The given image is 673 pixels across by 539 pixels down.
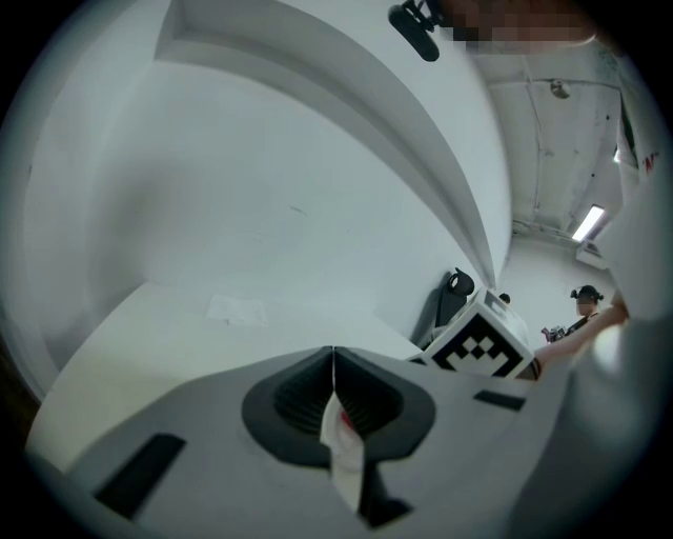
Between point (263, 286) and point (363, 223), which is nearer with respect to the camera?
point (263, 286)

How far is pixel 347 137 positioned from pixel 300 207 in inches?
10.34

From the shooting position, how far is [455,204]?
76.3 centimetres

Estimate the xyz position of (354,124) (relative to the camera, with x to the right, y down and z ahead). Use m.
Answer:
(0.056, -0.445, 0.385)

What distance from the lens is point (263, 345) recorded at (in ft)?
0.912

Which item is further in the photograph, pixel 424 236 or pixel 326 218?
pixel 424 236

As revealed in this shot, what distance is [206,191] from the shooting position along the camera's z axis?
27.5 centimetres

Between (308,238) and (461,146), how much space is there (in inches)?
28.15

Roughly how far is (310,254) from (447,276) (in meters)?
1.058

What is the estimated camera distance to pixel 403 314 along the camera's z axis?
83.5cm

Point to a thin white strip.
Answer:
(345,453)

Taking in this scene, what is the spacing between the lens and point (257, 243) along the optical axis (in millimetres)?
371

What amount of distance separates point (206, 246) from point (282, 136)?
325mm

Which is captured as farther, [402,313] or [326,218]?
[402,313]

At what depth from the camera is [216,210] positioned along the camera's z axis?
0.299m

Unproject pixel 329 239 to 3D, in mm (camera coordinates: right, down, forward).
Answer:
(-21, -90, 470)

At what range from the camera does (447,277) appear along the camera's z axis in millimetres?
1030

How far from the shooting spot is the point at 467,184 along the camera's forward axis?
549mm
